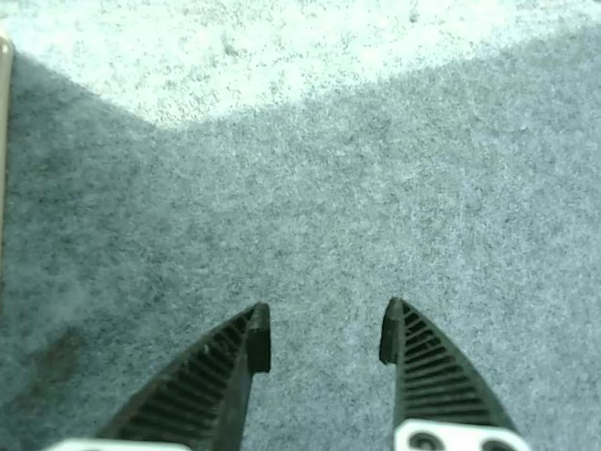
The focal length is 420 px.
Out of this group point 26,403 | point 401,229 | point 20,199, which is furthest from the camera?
point 401,229

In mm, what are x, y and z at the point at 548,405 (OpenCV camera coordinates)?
(105, 77, 184)

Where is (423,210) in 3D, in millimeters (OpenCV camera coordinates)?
(56, -8, 203)

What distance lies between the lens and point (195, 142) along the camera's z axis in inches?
7.24

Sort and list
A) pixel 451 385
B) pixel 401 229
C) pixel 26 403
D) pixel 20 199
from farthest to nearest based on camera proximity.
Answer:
1. pixel 401 229
2. pixel 20 199
3. pixel 26 403
4. pixel 451 385

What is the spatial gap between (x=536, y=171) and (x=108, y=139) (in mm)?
213

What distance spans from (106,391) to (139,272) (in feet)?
0.14

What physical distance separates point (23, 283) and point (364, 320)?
5.05 inches

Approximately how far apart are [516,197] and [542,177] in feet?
0.08

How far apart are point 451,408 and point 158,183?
138 mm

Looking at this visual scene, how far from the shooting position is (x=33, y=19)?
18.2 cm

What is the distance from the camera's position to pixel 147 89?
186mm

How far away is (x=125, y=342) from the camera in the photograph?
0.15m

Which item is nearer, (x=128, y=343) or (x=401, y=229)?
(x=128, y=343)

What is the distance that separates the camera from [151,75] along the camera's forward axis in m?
0.19

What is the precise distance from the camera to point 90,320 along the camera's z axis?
15.1 cm

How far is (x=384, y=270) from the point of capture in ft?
0.61

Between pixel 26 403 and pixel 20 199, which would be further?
pixel 20 199

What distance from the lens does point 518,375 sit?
0.18 m

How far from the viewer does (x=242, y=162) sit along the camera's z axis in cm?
18.7

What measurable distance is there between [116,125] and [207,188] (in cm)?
4.5

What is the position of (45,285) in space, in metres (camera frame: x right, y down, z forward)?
(-0.093, 0.021, 0.151)

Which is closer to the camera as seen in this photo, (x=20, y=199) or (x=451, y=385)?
(x=451, y=385)
